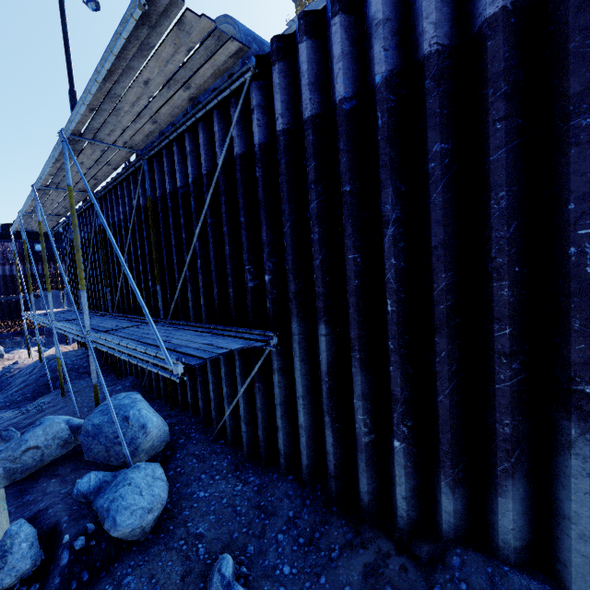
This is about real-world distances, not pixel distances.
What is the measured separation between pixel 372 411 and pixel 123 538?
3686 millimetres

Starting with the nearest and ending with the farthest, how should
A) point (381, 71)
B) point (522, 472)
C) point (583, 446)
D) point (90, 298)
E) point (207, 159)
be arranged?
point (583, 446), point (522, 472), point (381, 71), point (207, 159), point (90, 298)

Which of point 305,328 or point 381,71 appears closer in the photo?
point 381,71

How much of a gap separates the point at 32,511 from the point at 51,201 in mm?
9649

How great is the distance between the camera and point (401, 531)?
11.4 feet

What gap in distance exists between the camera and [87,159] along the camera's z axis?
7.02 m

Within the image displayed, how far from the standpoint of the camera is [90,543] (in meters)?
3.87

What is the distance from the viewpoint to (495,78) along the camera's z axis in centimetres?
244

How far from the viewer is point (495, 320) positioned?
2619 millimetres

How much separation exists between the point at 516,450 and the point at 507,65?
328 cm

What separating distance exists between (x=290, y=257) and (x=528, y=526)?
12.3ft

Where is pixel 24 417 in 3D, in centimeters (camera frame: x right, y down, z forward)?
(-735, 332, 802)

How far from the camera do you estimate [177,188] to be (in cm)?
643

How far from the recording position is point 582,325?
7.37ft

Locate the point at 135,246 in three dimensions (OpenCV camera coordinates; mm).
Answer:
(-4448, -1346, 8203)

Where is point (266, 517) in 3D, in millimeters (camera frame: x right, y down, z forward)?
(-399, 3160, 4188)

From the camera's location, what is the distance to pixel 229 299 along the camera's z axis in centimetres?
558

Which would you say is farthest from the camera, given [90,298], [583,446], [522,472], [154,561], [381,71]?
[90,298]

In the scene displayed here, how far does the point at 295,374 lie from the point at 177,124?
515 centimetres

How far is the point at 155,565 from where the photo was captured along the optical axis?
12.1 ft

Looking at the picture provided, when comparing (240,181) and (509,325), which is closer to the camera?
(509,325)

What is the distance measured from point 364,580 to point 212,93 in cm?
684

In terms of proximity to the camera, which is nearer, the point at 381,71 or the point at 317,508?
the point at 381,71
